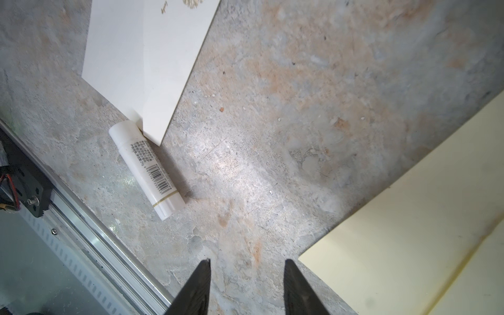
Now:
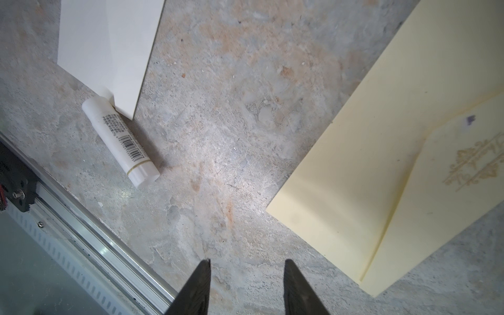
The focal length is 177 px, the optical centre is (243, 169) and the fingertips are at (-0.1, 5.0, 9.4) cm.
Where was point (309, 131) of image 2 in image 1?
[359, 189]
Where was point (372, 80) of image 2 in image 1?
[444, 151]
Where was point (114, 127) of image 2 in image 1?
[142, 156]
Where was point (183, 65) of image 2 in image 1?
[222, 99]
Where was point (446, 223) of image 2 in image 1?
out of view
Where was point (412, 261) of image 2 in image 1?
out of view
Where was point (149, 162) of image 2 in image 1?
[176, 194]
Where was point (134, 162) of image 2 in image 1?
[161, 195]
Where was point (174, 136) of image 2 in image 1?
[205, 169]
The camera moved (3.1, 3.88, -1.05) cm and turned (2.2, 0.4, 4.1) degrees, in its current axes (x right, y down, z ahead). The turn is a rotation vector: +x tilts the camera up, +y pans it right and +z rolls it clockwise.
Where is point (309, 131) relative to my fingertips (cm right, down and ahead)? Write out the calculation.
In image 1: (359, 189)
Lens distortion: small
Corrected for the turn = (359, 189) rotated by (-2.2, -0.4, -4.1) degrees = (359, 187)
Disparity in y = 187 − 131 = 56 px
Pixels from centre = 187 − 169 = 18 px
Depth = (focal length × move down − pixels from centre × move ahead) ÷ disparity = (177 × 3.88 − 18 × (-1.05)) ÷ 56 = (686.76 − (-18.9)) ÷ 56 = 705.66 ÷ 56 = 12.6 cm
Right of the camera ≈ 4.8 cm
Down from the camera ≈ -2.5 cm
From the fingertips = (right, down, depth) − fingertips = (4.8, -2.5, 12.6) − (-0.1, 5.0, 9.4) = (4.9, -7.5, 3.2) cm
Would the fingertips close on that exact spot? no
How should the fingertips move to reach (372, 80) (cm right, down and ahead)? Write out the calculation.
In image 1: (444, 151)
Lens distortion: small
Corrected for the turn = (444, 151) rotated by (-2.2, -0.4, -4.1) degrees = (439, 144)
Disparity in x = 439 − 372 = 67 px
Pixels from centre = 439 − 243 = 196 px
Depth = (focal length × move right − pixels from centre × move ahead) ÷ disparity = (177 × 3.1 − 196 × (-1.05)) ÷ 67 = (548.7 − (-205.8)) ÷ 67 = 754.5 ÷ 67 = 11.3 cm
Right of the camera ≈ 8.3 cm
Down from the camera ≈ -5.3 cm
From the fingertips = (right, down, depth) − fingertips = (8.3, -5.3, 11.3) − (-0.1, 5.0, 9.4) = (8.4, -10.3, 1.9) cm
Would the fingertips close on that exact spot? no
